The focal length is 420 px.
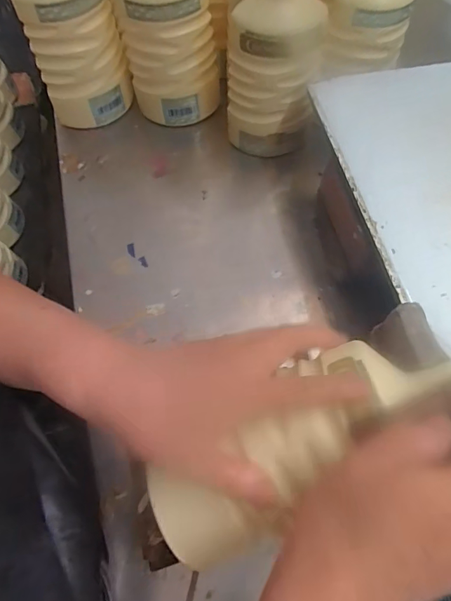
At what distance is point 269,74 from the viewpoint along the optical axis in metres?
0.431

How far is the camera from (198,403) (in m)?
0.266

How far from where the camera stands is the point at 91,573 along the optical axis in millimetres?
285

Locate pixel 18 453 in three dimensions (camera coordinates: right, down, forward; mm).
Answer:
(-131, 95, 284)

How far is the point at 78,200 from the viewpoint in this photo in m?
0.526

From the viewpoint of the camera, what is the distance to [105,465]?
0.397m

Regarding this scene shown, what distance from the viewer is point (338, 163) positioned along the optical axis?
0.392 metres

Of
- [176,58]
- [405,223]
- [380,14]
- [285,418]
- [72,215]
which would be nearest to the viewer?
[285,418]

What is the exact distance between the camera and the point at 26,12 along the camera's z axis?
410 mm

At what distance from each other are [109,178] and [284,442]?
415 mm

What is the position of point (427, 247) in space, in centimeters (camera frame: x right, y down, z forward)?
(17.5, -4.8, 34.7)

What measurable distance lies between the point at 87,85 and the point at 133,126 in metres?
0.082

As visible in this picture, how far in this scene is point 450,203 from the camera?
1.198 feet

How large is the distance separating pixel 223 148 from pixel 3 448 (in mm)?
428

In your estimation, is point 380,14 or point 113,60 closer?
point 380,14

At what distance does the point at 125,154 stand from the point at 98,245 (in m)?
0.139

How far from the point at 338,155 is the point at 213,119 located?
24.1 cm

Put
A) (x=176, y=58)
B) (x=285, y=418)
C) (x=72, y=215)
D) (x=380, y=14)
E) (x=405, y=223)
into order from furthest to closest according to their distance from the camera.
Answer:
(x=72, y=215) → (x=176, y=58) → (x=380, y=14) → (x=405, y=223) → (x=285, y=418)

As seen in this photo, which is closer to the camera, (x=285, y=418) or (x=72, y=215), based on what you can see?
(x=285, y=418)

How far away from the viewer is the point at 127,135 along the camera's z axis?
56.7 cm

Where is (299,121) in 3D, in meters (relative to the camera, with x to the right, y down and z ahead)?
(0.094, -0.227, 0.502)

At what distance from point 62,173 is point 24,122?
49.9 cm
